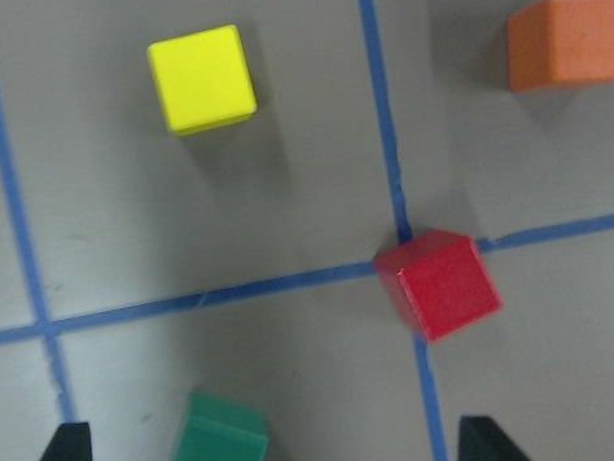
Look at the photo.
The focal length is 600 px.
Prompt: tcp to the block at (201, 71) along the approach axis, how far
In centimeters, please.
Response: 18.8

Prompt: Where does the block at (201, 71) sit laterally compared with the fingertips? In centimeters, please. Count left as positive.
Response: 2.6

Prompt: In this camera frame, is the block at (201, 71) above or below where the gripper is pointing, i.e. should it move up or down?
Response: up

